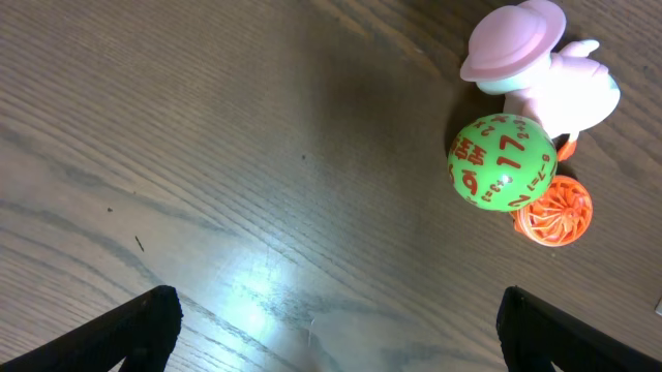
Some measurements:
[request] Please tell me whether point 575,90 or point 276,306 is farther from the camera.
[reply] point 276,306
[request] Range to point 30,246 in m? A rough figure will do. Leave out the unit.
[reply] 0.26
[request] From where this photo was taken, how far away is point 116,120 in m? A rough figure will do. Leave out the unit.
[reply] 0.26
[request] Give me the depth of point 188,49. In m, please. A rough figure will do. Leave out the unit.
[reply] 0.25
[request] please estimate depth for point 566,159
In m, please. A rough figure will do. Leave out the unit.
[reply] 0.26
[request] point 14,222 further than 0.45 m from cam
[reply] No.
